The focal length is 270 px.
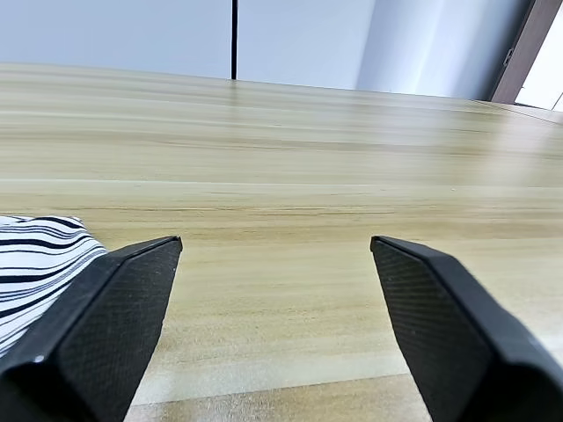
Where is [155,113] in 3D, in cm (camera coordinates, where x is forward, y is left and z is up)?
(38.3, 17.9, 16.2)

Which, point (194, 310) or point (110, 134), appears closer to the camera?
point (194, 310)

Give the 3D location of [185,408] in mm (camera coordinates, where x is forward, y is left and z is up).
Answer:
(92, 33, -62)

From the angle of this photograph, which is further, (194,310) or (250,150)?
(250,150)

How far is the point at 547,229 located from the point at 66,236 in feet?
1.120

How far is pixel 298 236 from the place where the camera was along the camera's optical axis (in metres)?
0.176

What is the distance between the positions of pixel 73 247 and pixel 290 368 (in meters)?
0.127

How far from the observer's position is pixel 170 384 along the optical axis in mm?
97

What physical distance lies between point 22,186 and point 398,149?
1.260 ft

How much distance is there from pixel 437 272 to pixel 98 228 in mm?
177

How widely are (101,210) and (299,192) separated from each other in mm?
145

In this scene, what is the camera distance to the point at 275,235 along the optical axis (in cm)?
17.5

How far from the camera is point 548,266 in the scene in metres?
0.174

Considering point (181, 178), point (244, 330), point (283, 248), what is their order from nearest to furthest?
1. point (244, 330)
2. point (283, 248)
3. point (181, 178)

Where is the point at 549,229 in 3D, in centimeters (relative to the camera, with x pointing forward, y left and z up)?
(21.4, -21.8, -0.2)

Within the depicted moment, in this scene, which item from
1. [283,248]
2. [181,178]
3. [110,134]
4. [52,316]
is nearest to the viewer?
[52,316]

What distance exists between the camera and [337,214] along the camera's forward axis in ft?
0.664

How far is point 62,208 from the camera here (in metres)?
0.174

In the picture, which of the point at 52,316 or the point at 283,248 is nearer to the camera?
the point at 52,316

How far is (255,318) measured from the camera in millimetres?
123

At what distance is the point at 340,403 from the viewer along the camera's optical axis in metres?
0.098

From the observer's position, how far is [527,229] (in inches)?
8.30

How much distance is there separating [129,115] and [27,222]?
26.2 centimetres
